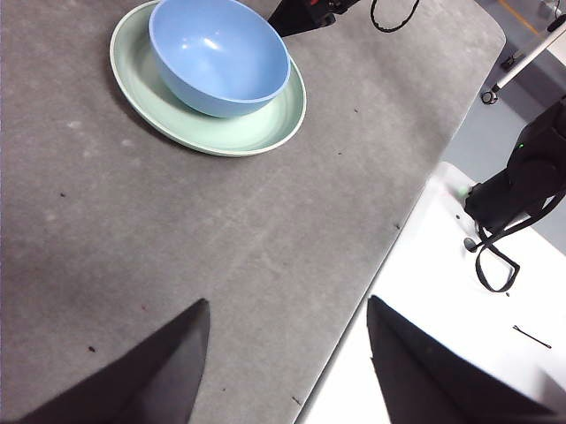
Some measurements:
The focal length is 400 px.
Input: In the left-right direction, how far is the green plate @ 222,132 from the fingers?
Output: 6.9 cm to the left
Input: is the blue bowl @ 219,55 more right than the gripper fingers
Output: no
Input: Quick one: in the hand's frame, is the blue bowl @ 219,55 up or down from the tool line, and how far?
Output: 7.8 cm up
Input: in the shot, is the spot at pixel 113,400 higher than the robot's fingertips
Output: no
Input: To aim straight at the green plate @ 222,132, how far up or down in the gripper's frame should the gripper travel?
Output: 0.4 cm up
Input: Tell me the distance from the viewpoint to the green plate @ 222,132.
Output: 40.8 cm
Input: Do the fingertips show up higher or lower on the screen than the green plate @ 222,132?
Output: lower
